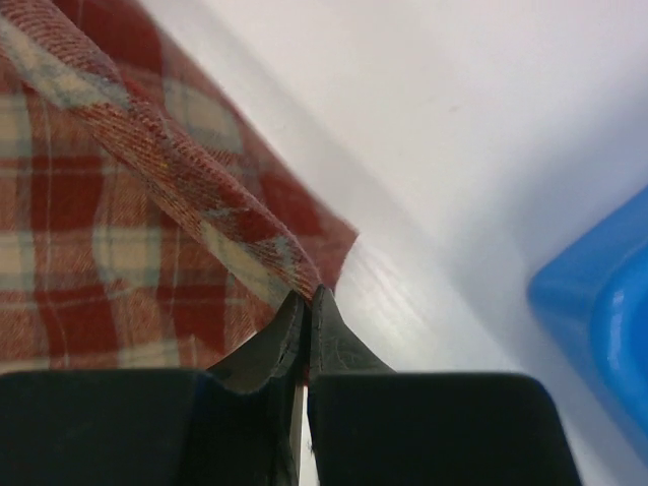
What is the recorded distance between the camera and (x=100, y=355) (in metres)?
0.276

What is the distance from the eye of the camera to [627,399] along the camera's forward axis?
181 millimetres

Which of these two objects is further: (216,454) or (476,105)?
(476,105)

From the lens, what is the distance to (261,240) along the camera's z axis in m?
0.137

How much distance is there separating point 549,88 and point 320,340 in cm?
32.2

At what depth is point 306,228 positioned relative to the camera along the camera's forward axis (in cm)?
29.0

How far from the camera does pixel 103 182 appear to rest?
0.917 feet

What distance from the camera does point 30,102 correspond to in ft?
0.891

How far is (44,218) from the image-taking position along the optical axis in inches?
10.80

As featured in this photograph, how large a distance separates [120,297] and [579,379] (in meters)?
0.373

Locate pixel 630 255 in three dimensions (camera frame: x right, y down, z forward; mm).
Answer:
(150, 6, 190)

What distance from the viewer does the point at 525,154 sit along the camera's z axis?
1.025 ft

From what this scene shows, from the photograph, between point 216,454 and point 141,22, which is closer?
point 216,454

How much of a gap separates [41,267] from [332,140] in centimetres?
22.7

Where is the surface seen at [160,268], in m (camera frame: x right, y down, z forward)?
(-0.119, 0.019, 0.283)

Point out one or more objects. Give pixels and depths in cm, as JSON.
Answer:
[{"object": "bin", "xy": [598, 303], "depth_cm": 19.3}]

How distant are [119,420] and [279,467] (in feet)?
0.142
